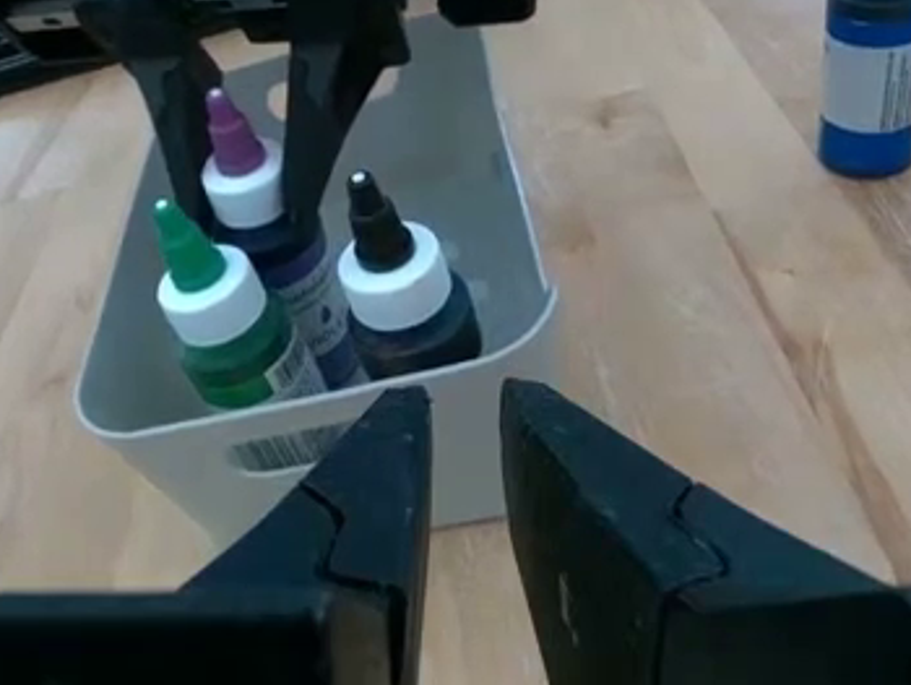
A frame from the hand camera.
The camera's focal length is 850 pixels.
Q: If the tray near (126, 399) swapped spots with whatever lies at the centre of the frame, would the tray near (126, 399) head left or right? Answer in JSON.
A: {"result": "right"}
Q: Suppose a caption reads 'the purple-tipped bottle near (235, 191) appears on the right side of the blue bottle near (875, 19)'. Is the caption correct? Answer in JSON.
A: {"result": "no"}
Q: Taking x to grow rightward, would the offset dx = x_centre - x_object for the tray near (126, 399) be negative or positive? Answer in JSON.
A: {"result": "positive"}
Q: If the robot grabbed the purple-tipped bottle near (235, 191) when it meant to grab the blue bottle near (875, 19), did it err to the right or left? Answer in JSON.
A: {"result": "left"}
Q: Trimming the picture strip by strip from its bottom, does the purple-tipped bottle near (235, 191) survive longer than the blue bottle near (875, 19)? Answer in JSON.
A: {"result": "no"}
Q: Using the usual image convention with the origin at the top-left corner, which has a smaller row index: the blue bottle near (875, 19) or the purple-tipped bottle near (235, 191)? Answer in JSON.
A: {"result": "the blue bottle"}
